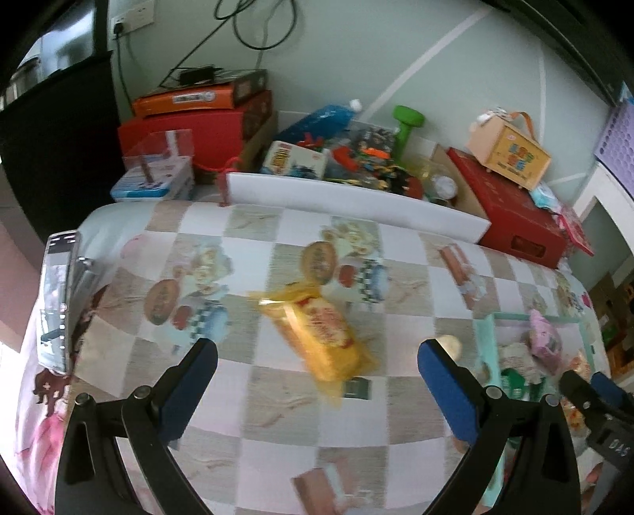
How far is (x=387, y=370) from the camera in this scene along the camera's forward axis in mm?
207

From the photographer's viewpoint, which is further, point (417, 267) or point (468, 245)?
point (468, 245)

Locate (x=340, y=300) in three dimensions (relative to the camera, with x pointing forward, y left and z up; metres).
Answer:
(0.242, -0.024, -0.027)

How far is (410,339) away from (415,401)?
0.064 m

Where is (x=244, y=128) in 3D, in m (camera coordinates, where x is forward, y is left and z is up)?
(0.357, 0.124, 0.250)

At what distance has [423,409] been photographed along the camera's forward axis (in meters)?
0.185

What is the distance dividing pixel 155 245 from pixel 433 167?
473 mm

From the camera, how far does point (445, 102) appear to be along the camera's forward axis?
1.329 ft

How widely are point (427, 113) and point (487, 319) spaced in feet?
1.599

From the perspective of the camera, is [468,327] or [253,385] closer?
[253,385]

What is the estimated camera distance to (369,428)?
0.569 feet

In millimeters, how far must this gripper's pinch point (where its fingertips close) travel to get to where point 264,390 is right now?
94

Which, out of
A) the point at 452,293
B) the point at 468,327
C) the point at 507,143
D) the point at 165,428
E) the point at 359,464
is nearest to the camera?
the point at 165,428

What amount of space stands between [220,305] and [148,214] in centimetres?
18.2

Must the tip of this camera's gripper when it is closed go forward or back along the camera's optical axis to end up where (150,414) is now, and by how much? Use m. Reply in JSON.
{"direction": "back", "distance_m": 0.075}

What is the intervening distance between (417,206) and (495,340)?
0.204 metres

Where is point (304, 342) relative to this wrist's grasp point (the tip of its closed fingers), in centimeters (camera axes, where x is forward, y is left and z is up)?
(3.9, 0.8, -1.5)

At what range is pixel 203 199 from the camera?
41.0 centimetres

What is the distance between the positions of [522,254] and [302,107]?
1.967 ft

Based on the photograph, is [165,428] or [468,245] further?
[468,245]

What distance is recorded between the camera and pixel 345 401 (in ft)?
0.611

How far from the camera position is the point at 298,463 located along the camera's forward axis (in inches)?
5.91

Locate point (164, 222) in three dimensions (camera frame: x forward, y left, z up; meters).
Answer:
(0.262, 0.193, 0.064)

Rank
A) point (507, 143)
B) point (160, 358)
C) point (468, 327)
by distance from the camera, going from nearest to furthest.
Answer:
point (160, 358) < point (468, 327) < point (507, 143)

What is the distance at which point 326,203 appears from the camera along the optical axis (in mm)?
315

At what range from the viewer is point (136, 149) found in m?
0.302

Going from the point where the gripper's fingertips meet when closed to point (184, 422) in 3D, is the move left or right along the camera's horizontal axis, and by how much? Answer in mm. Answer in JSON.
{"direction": "left", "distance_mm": 47}
